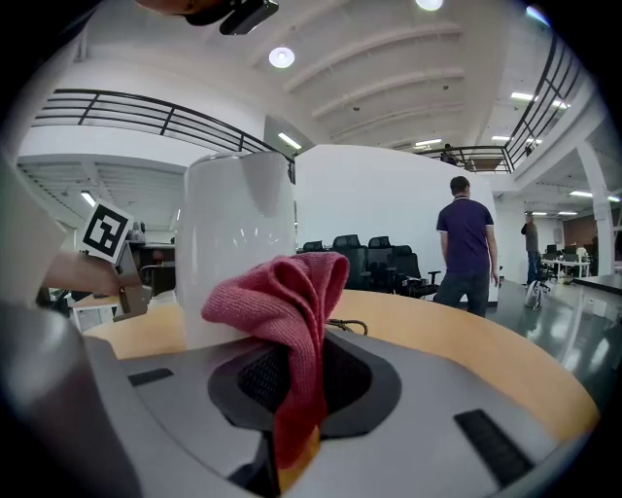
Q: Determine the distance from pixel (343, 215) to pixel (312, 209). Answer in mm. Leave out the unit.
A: 835
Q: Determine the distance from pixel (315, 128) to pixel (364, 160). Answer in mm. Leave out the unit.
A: 3744
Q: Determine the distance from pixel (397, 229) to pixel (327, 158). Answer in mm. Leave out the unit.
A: 2321
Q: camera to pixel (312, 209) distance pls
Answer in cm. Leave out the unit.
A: 346.1
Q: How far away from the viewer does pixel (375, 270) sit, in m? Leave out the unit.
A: 2.177
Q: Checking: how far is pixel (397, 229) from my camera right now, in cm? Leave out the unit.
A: 240.3
